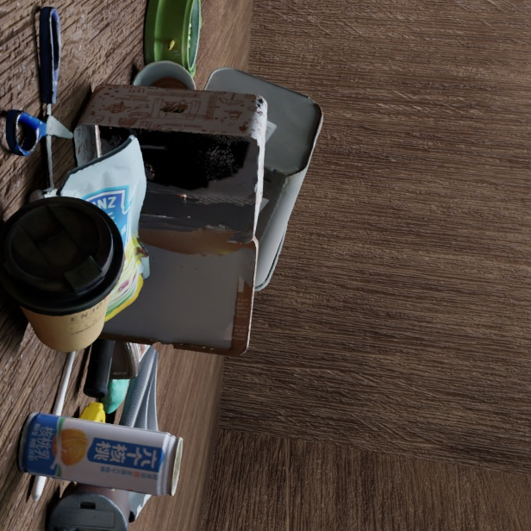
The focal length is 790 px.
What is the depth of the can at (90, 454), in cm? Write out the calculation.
Edges: (19, 442), (180, 469)
Physical size across the view: about 14.1 cm
Apparent size = sqrt((180 - 19)^2 + (469 - 442)^2) = 163 px
Distance from the camera = focal length * physical size / apparent size = 790 * 14.1 / 163 = 68.3 cm
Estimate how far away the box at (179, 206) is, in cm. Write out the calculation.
Edges: (174, 89), (174, 347)
Physical size across the view: about 25.9 cm
Apparent size = 347 - 89 = 258 px
Distance from the camera = focal length * physical size / apparent size = 790 * 25.9 / 258 = 79.3 cm
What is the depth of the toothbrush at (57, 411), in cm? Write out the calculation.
Edges: (71, 352), (35, 500)
Physical size across the view: about 14.8 cm
Apparent size = sqrt((71 - 35)^2 + (500 - 352)^2) = 152 px
Distance from the camera = focal length * physical size / apparent size = 790 * 14.8 / 152 = 76.9 cm
